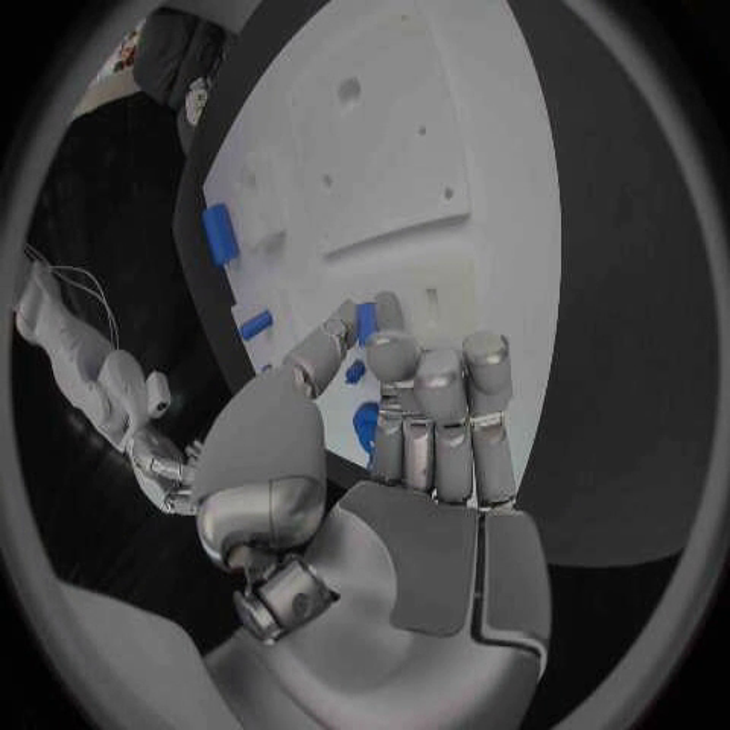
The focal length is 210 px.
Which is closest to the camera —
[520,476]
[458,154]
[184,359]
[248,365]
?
[458,154]

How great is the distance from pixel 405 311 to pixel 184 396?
0.886 metres

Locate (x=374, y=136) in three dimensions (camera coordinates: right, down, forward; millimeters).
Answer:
(4, -109, 95)

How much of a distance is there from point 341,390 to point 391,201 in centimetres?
16.5

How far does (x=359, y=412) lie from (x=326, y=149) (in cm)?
19.0

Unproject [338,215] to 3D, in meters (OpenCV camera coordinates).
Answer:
(-0.021, -0.085, 0.132)

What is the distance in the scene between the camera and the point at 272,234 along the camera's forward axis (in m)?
0.166

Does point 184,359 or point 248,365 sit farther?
point 184,359

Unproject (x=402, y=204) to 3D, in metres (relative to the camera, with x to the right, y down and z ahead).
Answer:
(0.020, -0.075, 0.107)

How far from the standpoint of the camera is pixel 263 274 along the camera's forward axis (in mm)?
221

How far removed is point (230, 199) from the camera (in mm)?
199

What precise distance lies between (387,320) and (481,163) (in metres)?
0.091

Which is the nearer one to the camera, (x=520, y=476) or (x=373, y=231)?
(x=373, y=231)

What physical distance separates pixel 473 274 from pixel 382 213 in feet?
0.205

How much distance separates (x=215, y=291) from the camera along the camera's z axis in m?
0.357

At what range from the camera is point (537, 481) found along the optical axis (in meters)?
0.146

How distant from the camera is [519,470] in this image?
146 mm

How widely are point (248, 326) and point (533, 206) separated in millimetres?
252

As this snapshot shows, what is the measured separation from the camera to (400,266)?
131mm

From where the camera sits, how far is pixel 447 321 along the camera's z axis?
0.125m

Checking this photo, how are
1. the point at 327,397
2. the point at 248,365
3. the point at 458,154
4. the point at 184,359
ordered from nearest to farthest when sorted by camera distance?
the point at 458,154, the point at 327,397, the point at 248,365, the point at 184,359

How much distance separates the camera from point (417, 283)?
125mm

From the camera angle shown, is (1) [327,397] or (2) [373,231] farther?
(1) [327,397]
